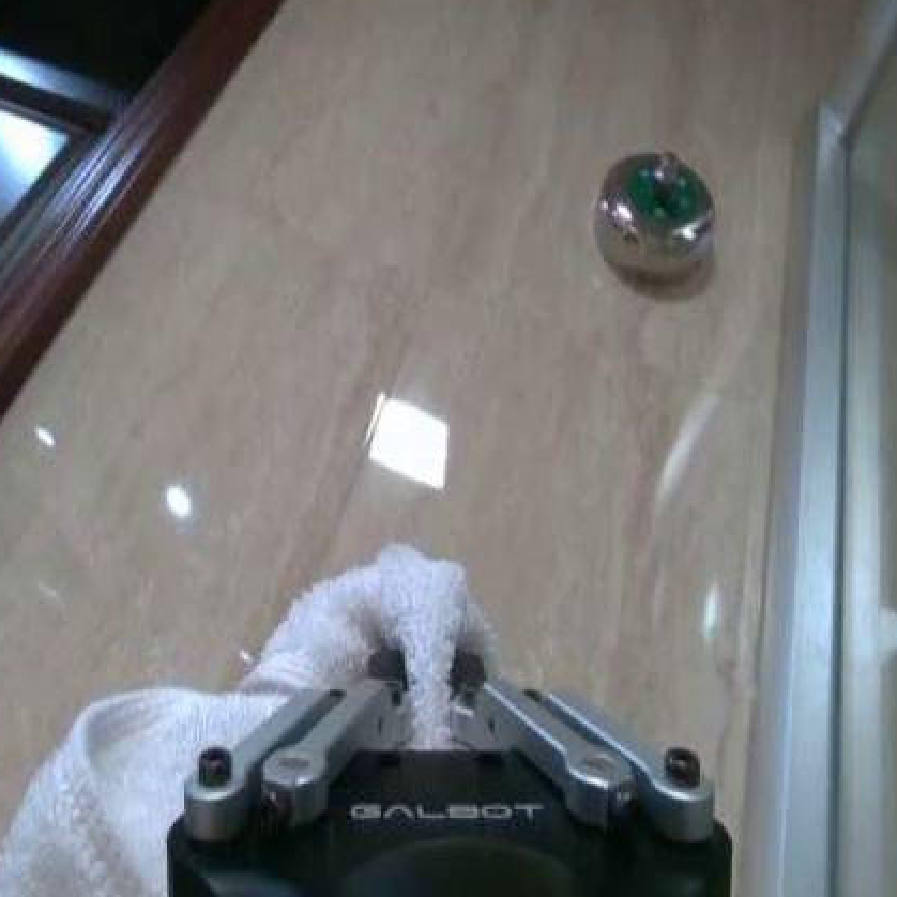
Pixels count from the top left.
Question: What distance separates the metal knob @ column 656, row 213 from the camera?
Answer: 21.0 inches

Question: How wide do my fingers need to spread to hold the metal knob @ column 656, row 213?
Answer: 3.5 inches

